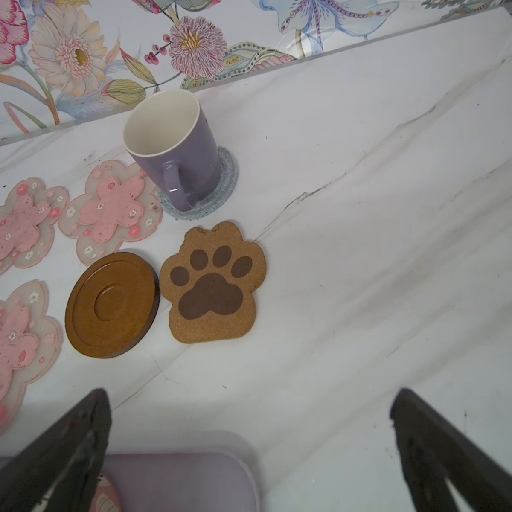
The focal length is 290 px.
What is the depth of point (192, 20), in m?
0.414
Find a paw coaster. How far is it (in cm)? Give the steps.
Position in the image: (211, 276)
Endpoints: (207, 230), (220, 339)
Apparent size = sqrt((220 - 207)^2 + (339 - 230)^2) = 110 px
Real size: about 11.2 cm
Distance from the camera = focal length * real size / apparent size = 290 * 11.2 / 110 = 29.5 cm
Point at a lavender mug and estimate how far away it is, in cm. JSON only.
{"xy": [169, 116], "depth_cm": 32.1}
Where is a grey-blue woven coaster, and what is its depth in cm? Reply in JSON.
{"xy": [208, 205], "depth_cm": 34.1}
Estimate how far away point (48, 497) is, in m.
0.070
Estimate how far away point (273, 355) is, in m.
0.261
